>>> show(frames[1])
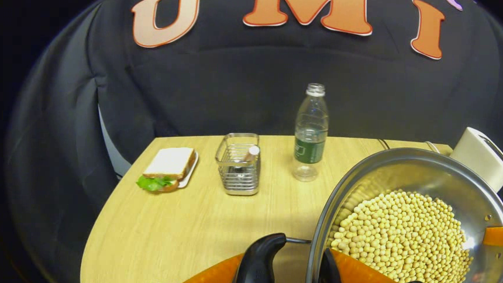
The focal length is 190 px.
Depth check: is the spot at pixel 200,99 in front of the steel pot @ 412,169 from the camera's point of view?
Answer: no
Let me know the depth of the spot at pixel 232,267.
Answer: ~99 millimeters
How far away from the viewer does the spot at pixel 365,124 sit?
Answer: ~525 millimeters
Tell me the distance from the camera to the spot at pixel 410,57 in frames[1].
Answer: ~348 millimeters
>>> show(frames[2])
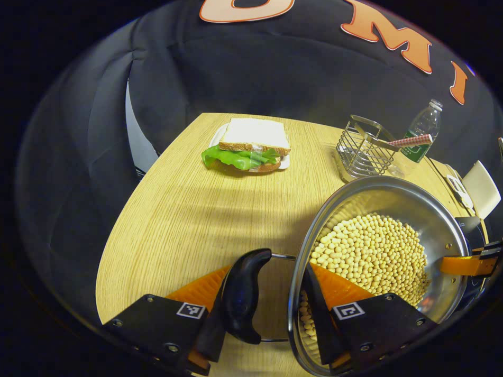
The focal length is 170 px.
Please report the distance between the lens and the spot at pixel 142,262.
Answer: ~139 millimeters
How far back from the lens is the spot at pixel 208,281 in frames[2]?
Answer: ~106 millimeters
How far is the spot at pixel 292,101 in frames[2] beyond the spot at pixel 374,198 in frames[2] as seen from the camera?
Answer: ~263 millimeters
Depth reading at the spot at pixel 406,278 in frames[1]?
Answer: ~84 millimeters
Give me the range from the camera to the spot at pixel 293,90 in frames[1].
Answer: ~496 millimeters
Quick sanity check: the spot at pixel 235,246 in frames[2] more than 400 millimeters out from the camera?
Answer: no
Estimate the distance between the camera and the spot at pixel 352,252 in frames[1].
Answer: ~125 millimeters
